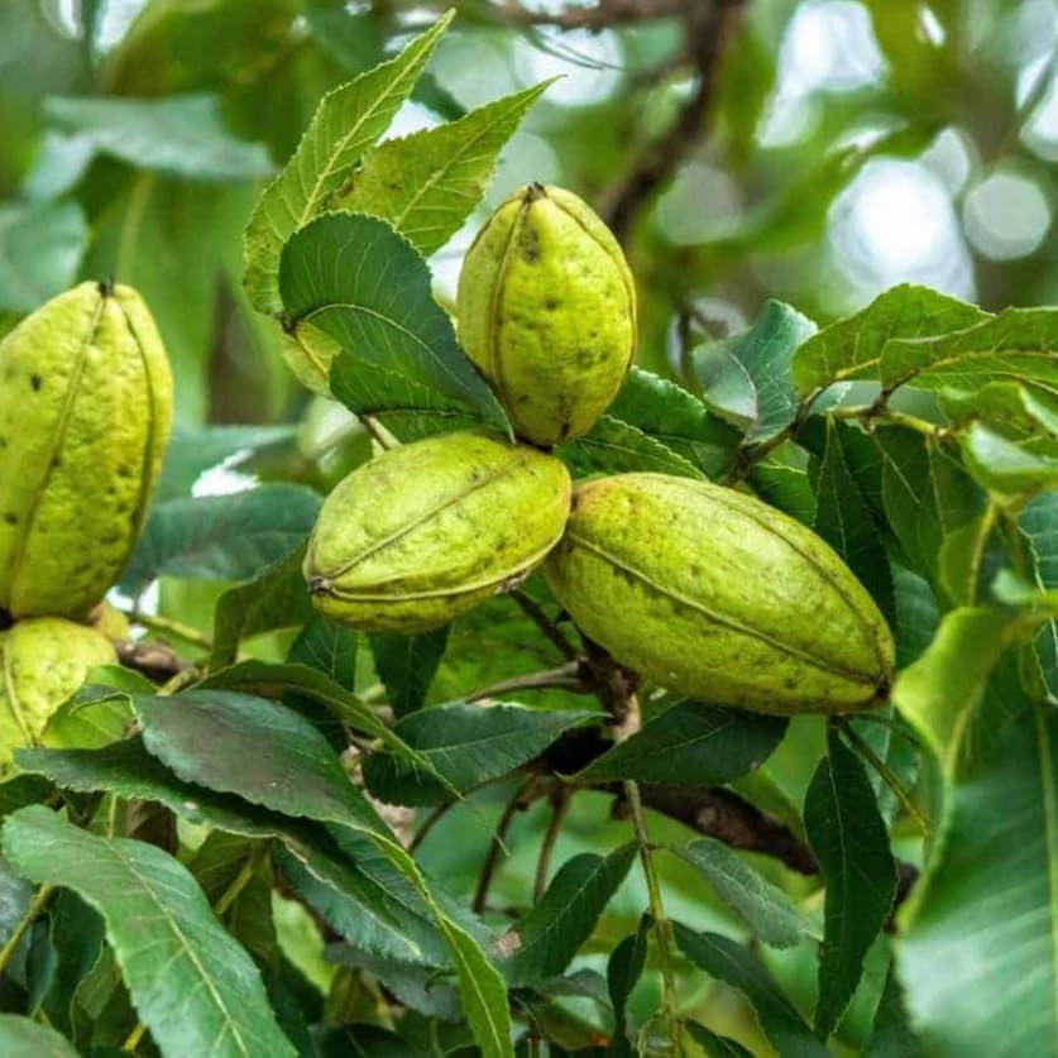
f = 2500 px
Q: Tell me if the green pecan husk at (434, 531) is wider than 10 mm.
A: Yes
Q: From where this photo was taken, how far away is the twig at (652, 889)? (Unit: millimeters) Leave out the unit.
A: 386
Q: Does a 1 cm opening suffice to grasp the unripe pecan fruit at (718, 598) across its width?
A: No
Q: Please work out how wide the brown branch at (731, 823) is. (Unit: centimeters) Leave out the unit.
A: 0.9
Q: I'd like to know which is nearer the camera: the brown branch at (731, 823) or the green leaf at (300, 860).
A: green leaf
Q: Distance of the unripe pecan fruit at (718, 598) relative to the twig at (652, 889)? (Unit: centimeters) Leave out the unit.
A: 5.9
